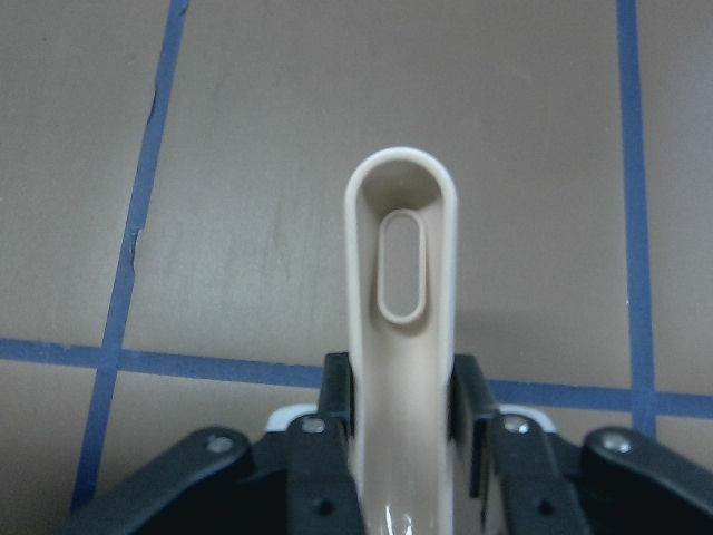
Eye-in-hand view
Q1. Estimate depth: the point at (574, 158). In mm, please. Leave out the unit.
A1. 260

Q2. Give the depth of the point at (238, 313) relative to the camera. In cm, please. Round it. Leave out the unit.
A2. 25

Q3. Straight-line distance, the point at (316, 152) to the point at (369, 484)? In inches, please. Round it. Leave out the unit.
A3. 7

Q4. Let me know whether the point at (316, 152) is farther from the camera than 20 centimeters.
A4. yes

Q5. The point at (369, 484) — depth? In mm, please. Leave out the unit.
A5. 167

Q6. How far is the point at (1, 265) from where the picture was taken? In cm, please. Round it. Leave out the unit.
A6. 26

